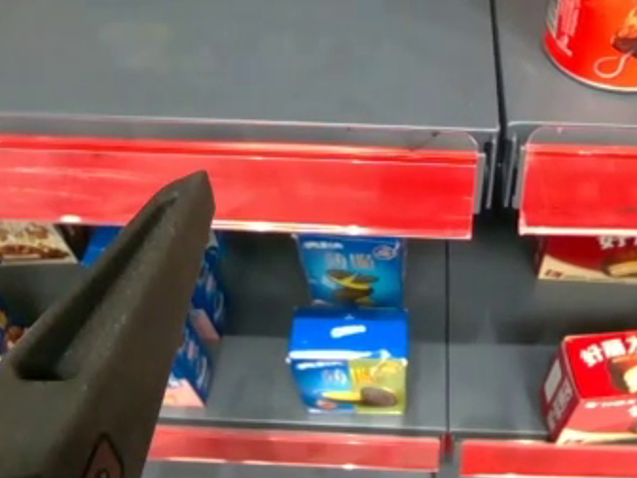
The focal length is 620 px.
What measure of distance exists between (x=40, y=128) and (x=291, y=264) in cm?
40.4

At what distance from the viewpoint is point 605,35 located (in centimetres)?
23.7

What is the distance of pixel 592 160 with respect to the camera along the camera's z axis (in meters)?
0.244

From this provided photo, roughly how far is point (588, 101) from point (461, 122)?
0.186 feet

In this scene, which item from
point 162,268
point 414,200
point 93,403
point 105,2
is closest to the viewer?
point 93,403

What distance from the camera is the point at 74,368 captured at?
3.31 inches

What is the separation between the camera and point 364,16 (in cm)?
32.3

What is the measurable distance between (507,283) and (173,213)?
1.921ft

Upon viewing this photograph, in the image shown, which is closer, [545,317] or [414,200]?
[414,200]

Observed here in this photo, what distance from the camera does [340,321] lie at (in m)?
0.521

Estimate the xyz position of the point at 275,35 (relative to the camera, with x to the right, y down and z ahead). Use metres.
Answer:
(-0.022, -0.104, 0.316)

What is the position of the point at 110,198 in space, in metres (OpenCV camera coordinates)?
(-0.093, -0.019, 0.297)

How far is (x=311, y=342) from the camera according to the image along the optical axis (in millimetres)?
515

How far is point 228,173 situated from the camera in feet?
0.917

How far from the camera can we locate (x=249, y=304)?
0.659 m

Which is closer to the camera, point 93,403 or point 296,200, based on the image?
point 93,403

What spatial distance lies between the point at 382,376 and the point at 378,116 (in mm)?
296

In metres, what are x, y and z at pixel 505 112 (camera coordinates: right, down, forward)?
(0.083, -0.056, 0.266)

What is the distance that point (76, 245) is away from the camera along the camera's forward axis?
0.699 metres

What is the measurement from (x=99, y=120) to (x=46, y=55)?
2.20 inches

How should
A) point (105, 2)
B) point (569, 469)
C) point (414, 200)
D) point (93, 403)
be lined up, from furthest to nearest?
point (569, 469)
point (105, 2)
point (414, 200)
point (93, 403)

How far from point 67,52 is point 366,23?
14.8 centimetres
